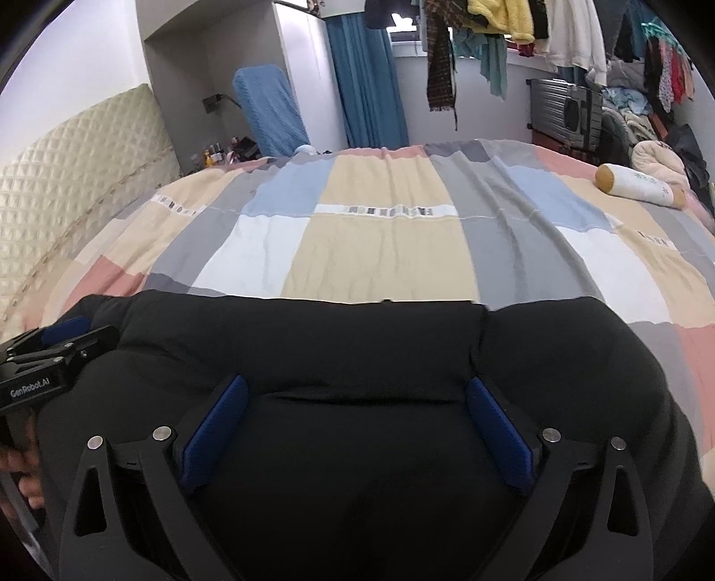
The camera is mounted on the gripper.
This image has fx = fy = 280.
How much distance lies between pixel 411,212 and pixel 363,114, point to point?
A. 3.478 m
B. 7.494 m
C. 16.150 m
D. 1.614 m

D.

Which sits in front relative to the camera, pixel 452,406 or pixel 397,80?
A. pixel 452,406
B. pixel 397,80

A.

What's the depth to pixel 411,381?
A. 0.426 m
B. 0.114 m
C. 0.220 m

B.

What's the difference between how far pixel 363,114 is and how far pixel 303,234 is from the camera?
A. 9.759 m
B. 1.156 m
C. 2.354 m
D. 4.793 m

B.

